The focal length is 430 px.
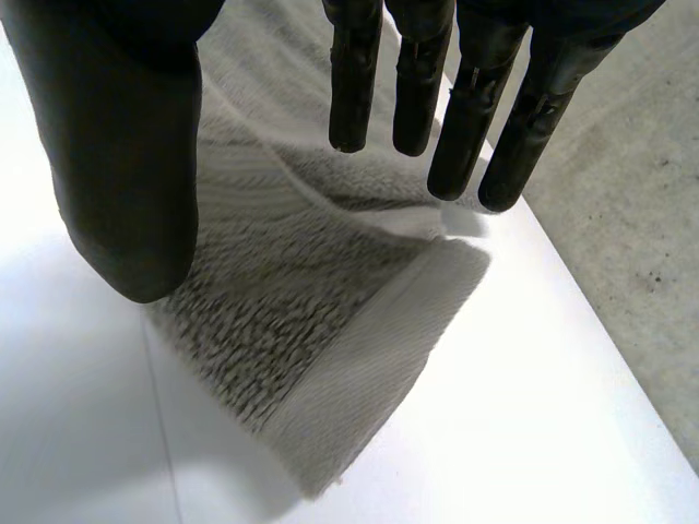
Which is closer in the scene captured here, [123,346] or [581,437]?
[123,346]

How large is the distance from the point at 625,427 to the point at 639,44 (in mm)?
442

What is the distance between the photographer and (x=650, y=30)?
506 mm

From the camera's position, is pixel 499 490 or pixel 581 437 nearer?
pixel 499 490

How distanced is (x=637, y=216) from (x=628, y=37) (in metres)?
0.221

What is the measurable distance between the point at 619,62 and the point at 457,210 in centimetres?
29.4

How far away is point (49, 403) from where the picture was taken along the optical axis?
0.205 m

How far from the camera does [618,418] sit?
43.4 centimetres

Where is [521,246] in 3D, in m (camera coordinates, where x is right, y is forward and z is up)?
(0.209, 0.511, 0.015)

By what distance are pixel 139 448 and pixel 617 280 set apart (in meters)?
0.533

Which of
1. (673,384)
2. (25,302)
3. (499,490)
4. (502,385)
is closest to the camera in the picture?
(25,302)

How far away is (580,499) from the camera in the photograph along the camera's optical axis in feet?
1.157

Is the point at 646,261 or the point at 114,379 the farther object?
the point at 646,261

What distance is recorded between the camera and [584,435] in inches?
15.52

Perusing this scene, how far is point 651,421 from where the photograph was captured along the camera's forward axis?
464 mm

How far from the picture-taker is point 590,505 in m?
0.355

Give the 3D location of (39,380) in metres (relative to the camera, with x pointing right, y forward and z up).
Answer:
(-0.149, 0.208, -0.060)

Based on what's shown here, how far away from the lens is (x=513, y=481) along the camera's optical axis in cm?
32.5

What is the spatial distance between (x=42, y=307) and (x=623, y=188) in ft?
1.928

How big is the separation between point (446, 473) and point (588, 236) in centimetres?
38.4

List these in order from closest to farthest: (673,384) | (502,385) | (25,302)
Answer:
(25,302) < (502,385) < (673,384)

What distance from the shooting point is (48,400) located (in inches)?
8.09

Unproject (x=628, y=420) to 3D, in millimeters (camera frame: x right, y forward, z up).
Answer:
(293, 441, -168)
